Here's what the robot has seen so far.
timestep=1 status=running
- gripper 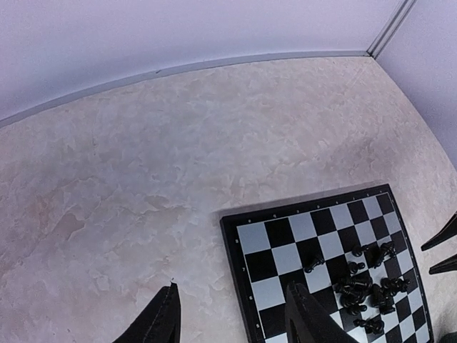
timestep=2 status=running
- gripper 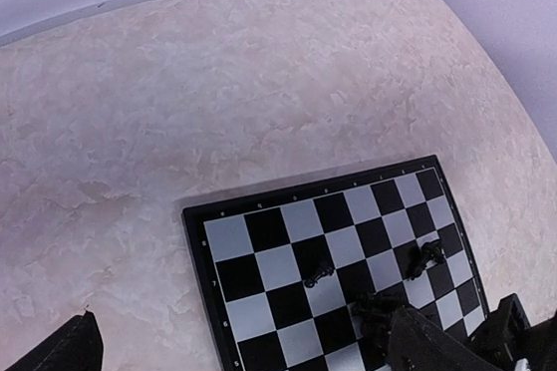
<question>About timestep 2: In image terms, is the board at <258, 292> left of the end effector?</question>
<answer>no</answer>
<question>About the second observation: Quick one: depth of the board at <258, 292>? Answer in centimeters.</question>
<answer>26</answer>
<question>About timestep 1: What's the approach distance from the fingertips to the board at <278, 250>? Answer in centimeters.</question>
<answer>14</answer>
